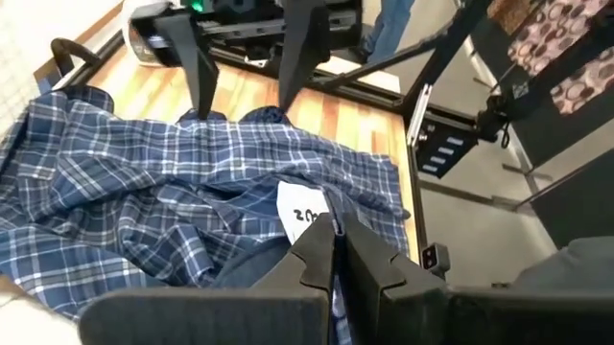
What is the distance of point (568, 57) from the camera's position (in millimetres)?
647

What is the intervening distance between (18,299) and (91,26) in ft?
2.181

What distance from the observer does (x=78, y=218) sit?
0.434 metres

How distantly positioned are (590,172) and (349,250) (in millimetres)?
2104

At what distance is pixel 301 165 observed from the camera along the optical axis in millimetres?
523

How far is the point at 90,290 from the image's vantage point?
374mm

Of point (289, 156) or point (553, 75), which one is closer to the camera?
point (289, 156)

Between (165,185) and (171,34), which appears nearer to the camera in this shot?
(171,34)

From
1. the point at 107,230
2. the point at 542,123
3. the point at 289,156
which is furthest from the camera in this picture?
the point at 542,123

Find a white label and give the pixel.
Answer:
(306, 211)

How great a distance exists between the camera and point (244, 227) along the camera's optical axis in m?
0.474

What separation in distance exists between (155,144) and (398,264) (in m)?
0.538

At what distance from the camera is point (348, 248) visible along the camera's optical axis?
0.276 feet

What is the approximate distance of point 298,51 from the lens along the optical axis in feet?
0.728

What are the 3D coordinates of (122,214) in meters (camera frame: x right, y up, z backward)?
(-0.274, -0.057, -0.453)

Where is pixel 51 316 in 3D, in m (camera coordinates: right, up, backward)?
(-0.291, -0.160, -0.346)

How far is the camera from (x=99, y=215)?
17.66 inches

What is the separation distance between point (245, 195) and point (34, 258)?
10.73 inches
